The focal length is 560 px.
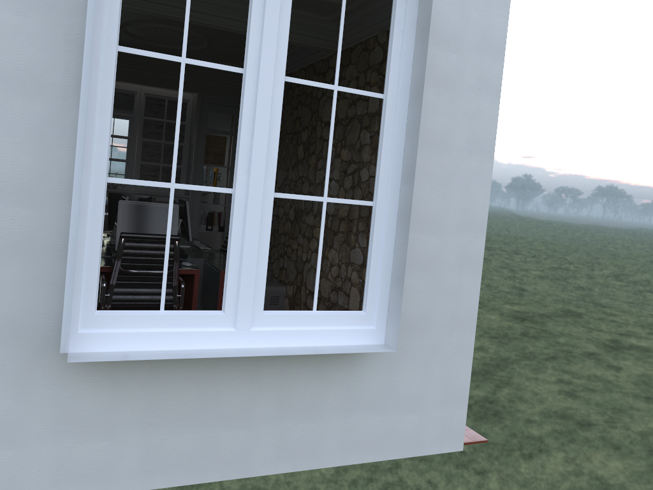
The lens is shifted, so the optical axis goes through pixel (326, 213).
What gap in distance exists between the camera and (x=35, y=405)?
2.40 metres

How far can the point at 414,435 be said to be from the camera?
321 cm

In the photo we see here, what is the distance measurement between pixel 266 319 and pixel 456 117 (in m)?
1.54

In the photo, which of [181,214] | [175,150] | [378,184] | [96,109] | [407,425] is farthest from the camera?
[181,214]

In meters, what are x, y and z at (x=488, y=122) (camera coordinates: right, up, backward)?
(0.94, 0.52, -3.27)

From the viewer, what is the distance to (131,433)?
101 inches

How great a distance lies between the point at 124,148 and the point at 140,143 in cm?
24

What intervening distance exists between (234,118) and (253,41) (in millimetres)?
5786

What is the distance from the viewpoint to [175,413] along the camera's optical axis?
265 centimetres

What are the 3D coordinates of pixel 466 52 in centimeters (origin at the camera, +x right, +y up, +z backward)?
(79, 90, -317)

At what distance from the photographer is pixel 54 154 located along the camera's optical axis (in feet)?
7.75

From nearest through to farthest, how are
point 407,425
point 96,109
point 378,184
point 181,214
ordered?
point 96,109 → point 378,184 → point 407,425 → point 181,214

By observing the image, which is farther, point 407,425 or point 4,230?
point 407,425

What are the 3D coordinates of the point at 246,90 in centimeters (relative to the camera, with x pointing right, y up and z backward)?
(-36, 55, -255)

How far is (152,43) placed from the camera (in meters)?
6.63

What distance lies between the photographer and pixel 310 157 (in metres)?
5.79

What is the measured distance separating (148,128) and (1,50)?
5982 mm

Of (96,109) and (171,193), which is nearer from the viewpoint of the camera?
(96,109)

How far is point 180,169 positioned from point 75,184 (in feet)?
20.2

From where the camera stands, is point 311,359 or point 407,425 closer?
point 311,359

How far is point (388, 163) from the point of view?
2.88 meters

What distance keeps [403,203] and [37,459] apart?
2020 mm

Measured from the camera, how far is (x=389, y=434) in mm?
3147
